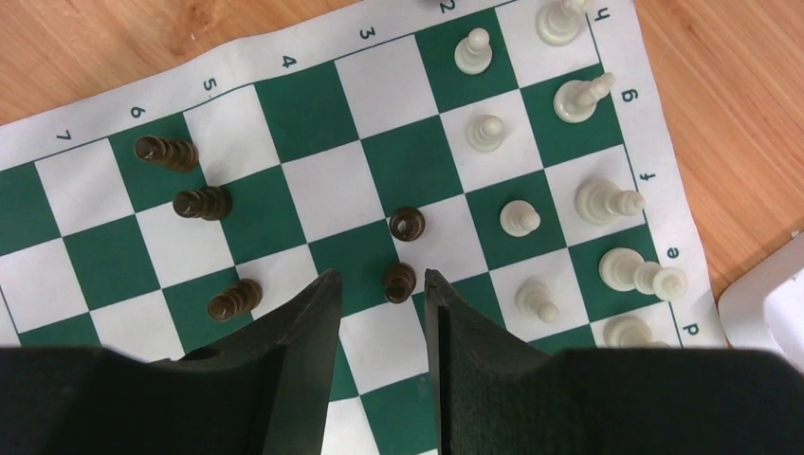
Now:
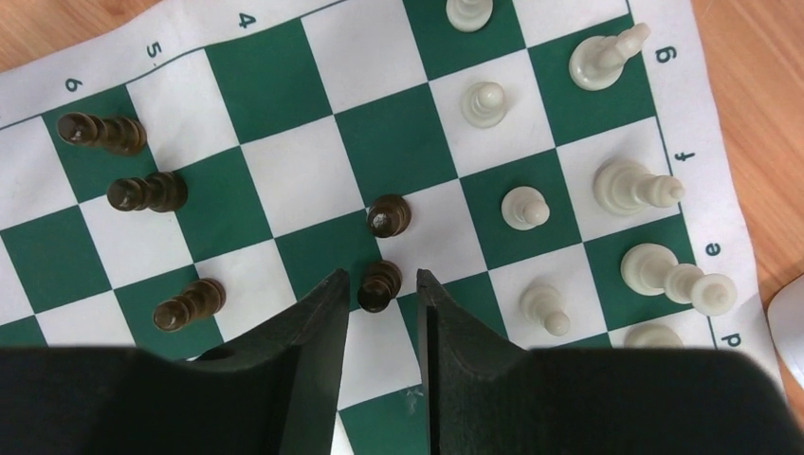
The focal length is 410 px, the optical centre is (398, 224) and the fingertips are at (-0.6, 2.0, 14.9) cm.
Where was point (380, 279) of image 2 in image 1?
[402, 275]
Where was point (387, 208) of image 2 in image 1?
[408, 216]
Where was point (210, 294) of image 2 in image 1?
[251, 291]
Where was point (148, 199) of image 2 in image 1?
[205, 208]
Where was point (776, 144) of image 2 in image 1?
[719, 168]
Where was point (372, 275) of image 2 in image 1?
[393, 273]
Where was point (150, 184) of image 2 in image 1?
[205, 195]
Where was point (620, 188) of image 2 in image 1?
[596, 202]
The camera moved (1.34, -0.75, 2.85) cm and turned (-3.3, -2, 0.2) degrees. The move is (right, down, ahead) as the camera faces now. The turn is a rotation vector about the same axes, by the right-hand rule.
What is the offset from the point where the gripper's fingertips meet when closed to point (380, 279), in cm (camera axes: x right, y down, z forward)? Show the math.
In image 1: (402, 275)
Lens distortion: small
With the camera's turn undone = (402, 275) rotated by (3.3, 2, -0.2) degrees = (416, 251)
Shift in x = 416 - 380 = 36 px
Pixels from centre = 416 - 398 = 18 px
Depth = (focal length * move right - pixels from centre * move ahead) / shift = (410 * 1.34 - 18 * 2.85) / 36 = (549.4 - 51.3) / 36 = 498.1 / 36 = 13.8 cm
Right of the camera = (x - centre x) * depth / focal length = (380 - 398) * 13.8 / 410 = -0.6 cm
Down from the camera = (y - centre y) * depth / focal length = (279 - 224) * 13.8 / 410 = 1.9 cm
From the fingertips = (right, down, depth) - fingertips = (-0.6, 1.9, 13.8) - (-0.6, 2.0, 14.9) = (0.0, -0.1, -1.1) cm
Is that point where the fingertips would close? yes
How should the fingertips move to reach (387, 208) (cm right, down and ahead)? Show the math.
In image 1: (408, 216)
Lens distortion: small
With the camera's turn undone = (408, 216) rotated by (3.3, 2, -0.2) degrees = (422, 192)
Shift in x = 422 - 387 = 35 px
Pixels from centre = 422 - 398 = 24 px
Depth = (focal length * move right - pixels from centre * move ahead) / shift = (410 * 1.34 - 24 * 2.85) / 35 = (549.4 - 68.4) / 35 = 481 / 35 = 13.7 cm
Right of the camera = (x - centre x) * depth / focal length = (387 - 398) * 13.7 / 410 = -0.4 cm
Down from the camera = (y - centre y) * depth / focal length = (208 - 224) * 13.7 / 410 = -0.5 cm
From the fingertips = (right, down, depth) - fingertips = (-0.4, -0.5, 13.7) - (-0.6, 2.0, 14.9) = (0.2, -2.5, -1.2) cm
Is that point where the fingertips would close? no
